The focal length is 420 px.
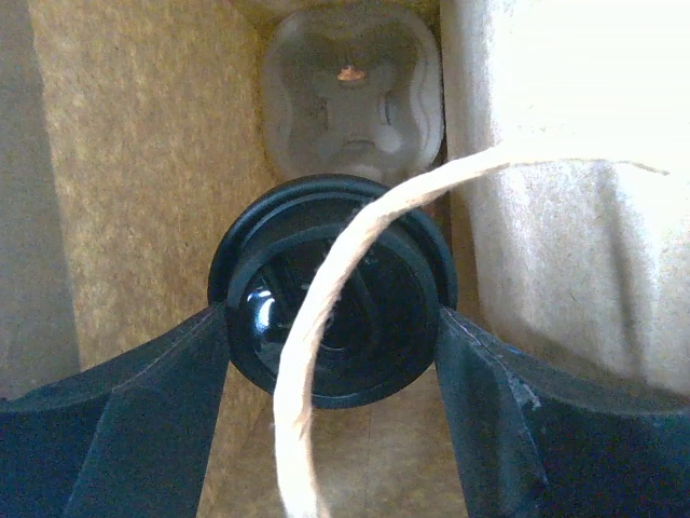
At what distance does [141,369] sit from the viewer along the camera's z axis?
3.32 inches

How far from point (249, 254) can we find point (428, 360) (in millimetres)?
67

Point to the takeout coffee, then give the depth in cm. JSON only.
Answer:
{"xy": [394, 297], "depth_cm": 13.5}

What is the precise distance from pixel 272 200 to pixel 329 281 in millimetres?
33

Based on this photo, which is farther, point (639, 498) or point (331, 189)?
point (331, 189)

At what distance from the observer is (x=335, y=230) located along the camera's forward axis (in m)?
0.125

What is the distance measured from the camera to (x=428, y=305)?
133 mm

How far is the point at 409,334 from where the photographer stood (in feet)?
0.448

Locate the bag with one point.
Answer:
(139, 162)

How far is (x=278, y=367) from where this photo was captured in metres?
0.089

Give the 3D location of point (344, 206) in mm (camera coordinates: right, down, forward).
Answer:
(2, -18, 133)

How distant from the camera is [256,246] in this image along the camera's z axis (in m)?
0.129

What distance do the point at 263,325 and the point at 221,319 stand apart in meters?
0.014

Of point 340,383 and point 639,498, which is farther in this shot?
point 340,383

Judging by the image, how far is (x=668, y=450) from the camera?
0.102 feet

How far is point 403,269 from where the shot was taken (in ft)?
0.436

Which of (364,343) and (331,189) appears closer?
(364,343)

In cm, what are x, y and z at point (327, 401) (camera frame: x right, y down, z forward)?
(-0.3, 4.5, 13.8)

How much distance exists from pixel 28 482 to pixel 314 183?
11.5cm
